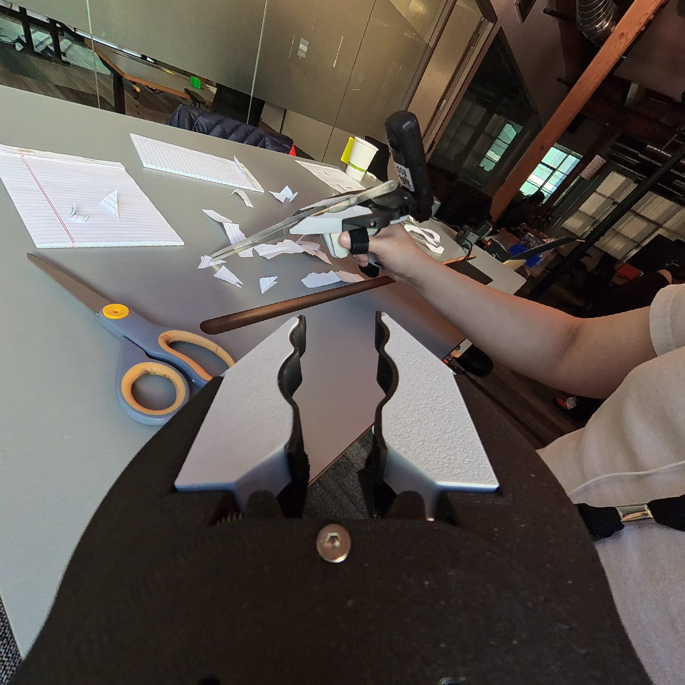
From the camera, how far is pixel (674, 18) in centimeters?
255cm from the camera.

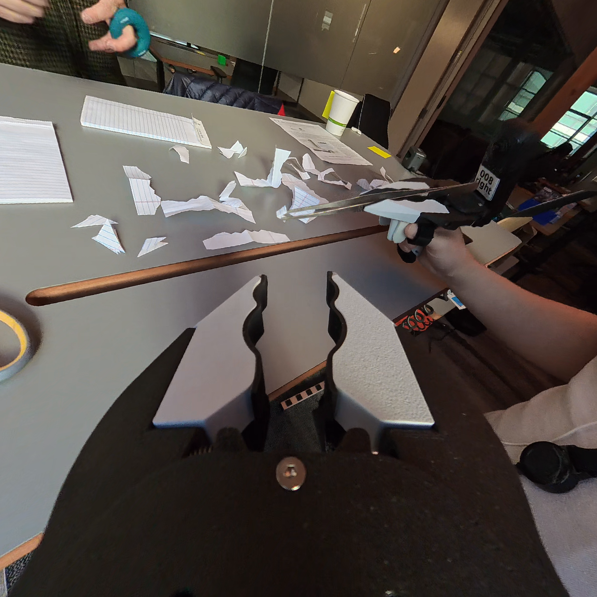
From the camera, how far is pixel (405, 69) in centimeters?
284cm from the camera.

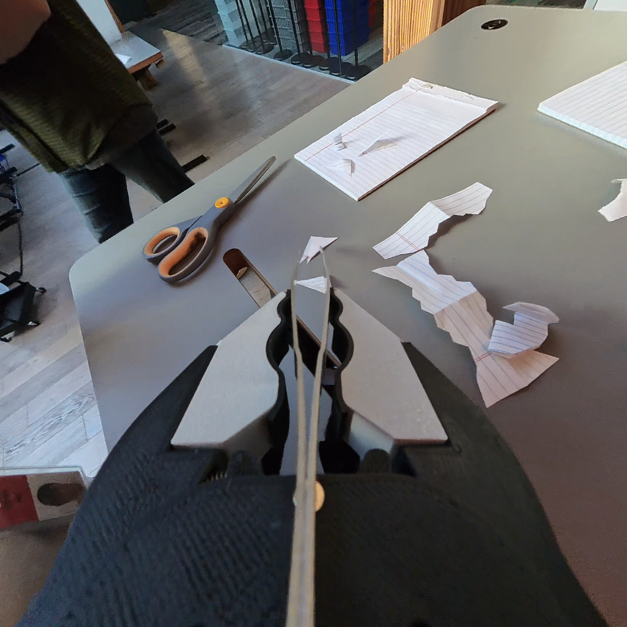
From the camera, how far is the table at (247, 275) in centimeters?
26cm from the camera.

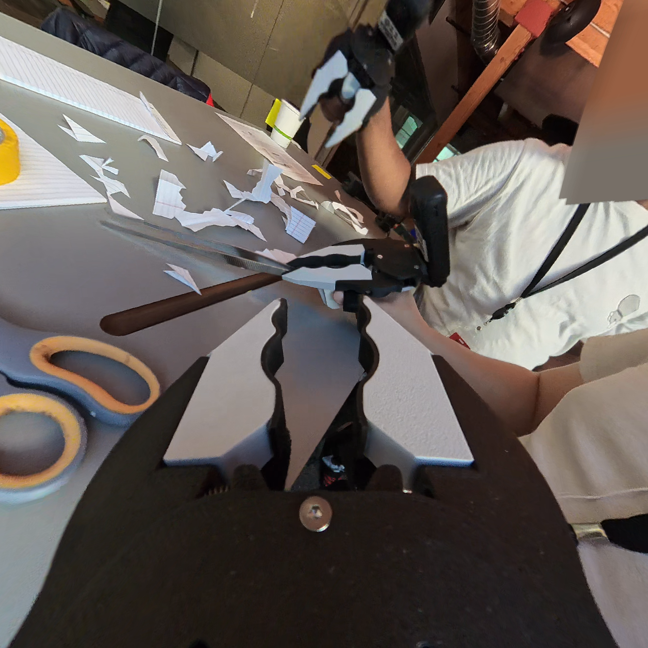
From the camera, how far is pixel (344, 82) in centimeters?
35cm from the camera.

